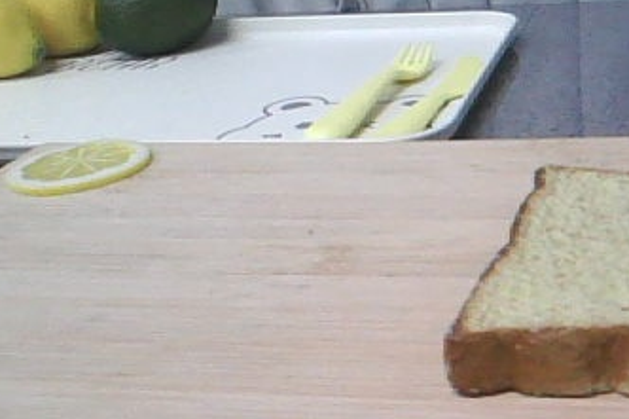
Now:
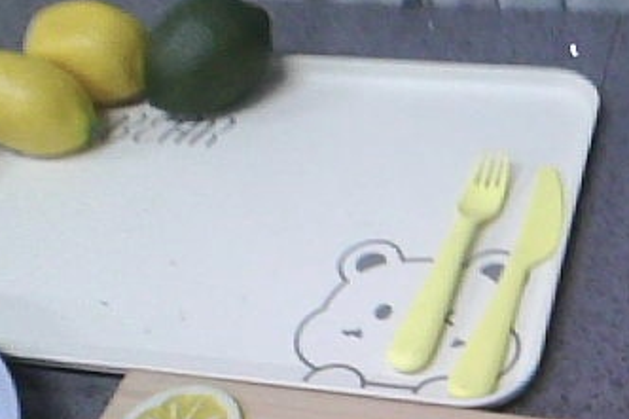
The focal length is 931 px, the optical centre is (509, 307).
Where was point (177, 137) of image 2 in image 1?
[120, 67]
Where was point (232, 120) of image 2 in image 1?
[174, 57]
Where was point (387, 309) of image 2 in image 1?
[308, 124]
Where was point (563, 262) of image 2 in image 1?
[478, 95]
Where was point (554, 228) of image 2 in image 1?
[473, 76]
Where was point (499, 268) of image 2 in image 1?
[417, 101]
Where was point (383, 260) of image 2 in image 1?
[308, 104]
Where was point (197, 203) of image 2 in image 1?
[132, 91]
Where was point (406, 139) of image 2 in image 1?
[338, 56]
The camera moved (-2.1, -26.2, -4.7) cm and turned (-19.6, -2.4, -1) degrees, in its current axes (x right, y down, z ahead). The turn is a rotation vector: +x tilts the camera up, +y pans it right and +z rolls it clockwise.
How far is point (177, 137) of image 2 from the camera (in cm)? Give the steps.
Match in image 1: (120, 67)
Lens distortion: small
Corrected for the turn = (120, 67) rotated by (19.6, 2.4, 1) degrees = (112, -322)
Disparity in y = -322 - 137 = -459 px
Pixels from centre = -322 - 307 = -629 px
Depth = (focal length * move down - pixels from centre * move ahead) / disparity = (931 * (-26.2) - (-629) * (-4.7)) / (-459) = (-24392.2 - 2956.3) / (-459) = -27348.5 / (-459) = 59.6 cm
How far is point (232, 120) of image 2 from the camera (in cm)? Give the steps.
Match in image 1: (174, 57)
Lens distortion: small
Corrected for the turn = (174, 57) rotated by (19.6, 2.4, 1) degrees = (172, -335)
Disparity in y = -335 - 120 = -455 px
Pixels from centre = -335 - 307 = -642 px
Depth = (focal length * move down - pixels from centre * move ahead) / disparity = (931 * (-26.2) - (-642) * (-4.7)) / (-455) = (-24392.2 - 3017.4) / (-455) = -27409.6 / (-455) = 60.2 cm
